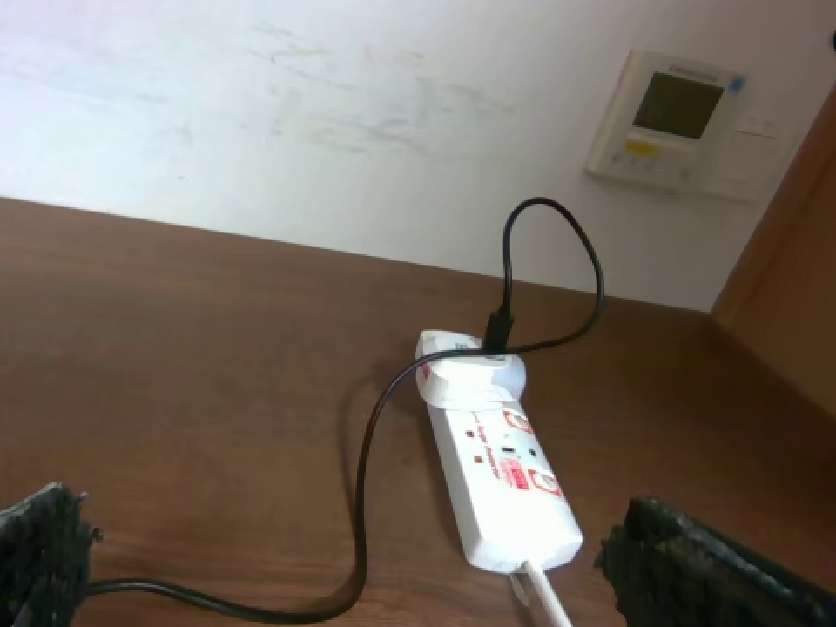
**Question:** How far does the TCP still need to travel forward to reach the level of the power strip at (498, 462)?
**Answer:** About 19.9 centimeters.

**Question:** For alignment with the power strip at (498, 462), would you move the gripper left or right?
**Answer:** Right.

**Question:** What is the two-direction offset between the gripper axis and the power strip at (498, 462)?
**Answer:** 8.6 centimeters right / 15.1 centimeters down.

